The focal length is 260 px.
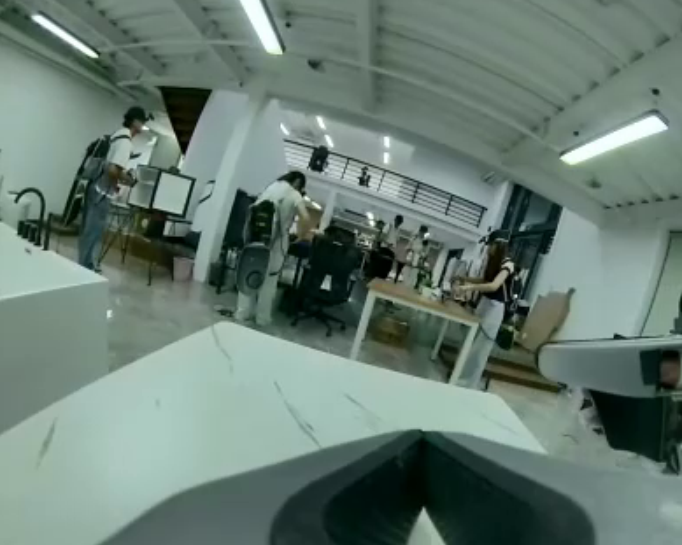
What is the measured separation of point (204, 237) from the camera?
3472 millimetres

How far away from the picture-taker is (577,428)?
166.6cm

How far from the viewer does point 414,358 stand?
2762 mm

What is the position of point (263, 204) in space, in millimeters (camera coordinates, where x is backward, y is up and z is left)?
(-2510, 627, 720)

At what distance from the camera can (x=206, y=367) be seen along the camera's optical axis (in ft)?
1.365

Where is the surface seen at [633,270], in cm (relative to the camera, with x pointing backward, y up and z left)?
(-200.3, 13.1, -355.3)

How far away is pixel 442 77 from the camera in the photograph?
2.201m

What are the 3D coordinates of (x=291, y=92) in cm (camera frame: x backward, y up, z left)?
(-321.5, 229.8, 73.2)

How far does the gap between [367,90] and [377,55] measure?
0.451 m

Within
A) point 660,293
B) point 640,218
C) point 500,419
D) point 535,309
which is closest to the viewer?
point 500,419

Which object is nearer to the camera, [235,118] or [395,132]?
[395,132]

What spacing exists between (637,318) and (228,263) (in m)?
5.024

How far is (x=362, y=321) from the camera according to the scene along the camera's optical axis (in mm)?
2092

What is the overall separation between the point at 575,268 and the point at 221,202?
17.116 ft

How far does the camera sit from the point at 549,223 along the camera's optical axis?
380.9 centimetres

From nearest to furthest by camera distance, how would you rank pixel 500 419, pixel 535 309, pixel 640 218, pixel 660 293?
1. pixel 500 419
2. pixel 660 293
3. pixel 640 218
4. pixel 535 309

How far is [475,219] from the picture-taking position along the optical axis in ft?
14.016

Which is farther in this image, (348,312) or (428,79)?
(348,312)

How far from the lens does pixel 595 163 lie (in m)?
2.022

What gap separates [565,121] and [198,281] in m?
4.461

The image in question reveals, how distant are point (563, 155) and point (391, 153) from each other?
3195 millimetres

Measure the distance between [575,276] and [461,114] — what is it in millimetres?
2985

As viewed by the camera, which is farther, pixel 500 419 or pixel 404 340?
pixel 404 340
